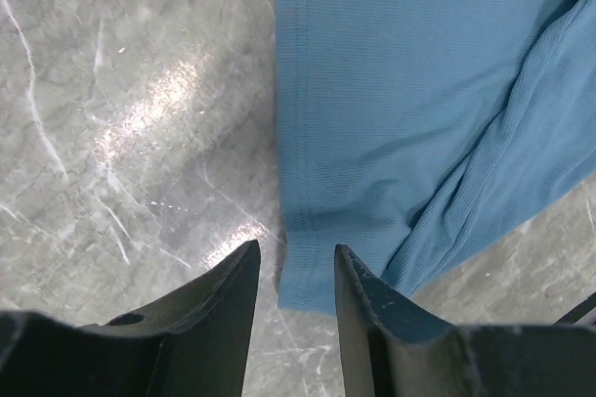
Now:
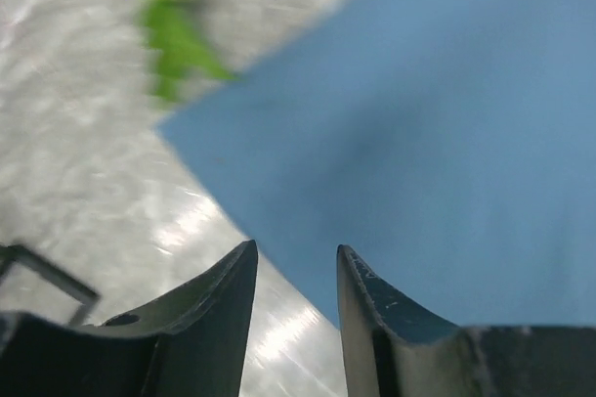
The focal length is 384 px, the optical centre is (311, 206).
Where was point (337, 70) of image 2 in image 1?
out of view
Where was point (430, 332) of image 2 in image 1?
on the gripper
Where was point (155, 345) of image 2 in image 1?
on the gripper
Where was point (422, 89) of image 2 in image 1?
out of view
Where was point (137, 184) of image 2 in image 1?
out of view
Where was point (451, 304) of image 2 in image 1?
[438, 123]
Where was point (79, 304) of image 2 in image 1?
out of view
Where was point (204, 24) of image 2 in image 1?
out of view
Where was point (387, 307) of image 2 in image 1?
on the gripper
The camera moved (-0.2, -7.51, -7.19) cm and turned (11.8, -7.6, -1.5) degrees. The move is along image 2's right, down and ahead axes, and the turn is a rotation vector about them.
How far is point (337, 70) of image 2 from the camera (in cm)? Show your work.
Same point in image 1: out of view, so can't triangulate
Depth ≈ 26.9 cm
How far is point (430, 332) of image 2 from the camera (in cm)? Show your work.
Same point in image 1: it moves with the camera, so can't triangulate
Depth ≈ 6.9 cm
